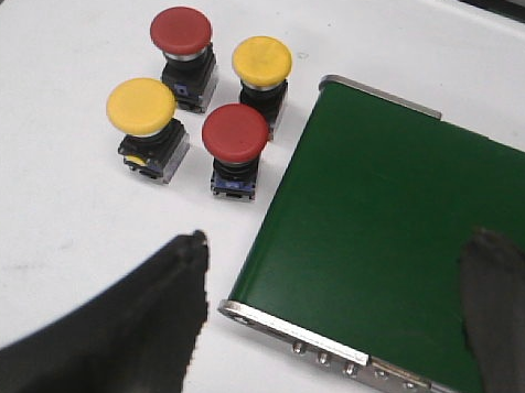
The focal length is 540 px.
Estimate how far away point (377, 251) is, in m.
0.298
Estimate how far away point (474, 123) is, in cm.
42.6
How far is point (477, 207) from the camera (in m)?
0.319
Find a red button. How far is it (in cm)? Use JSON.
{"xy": [234, 130], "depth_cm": 31.4}
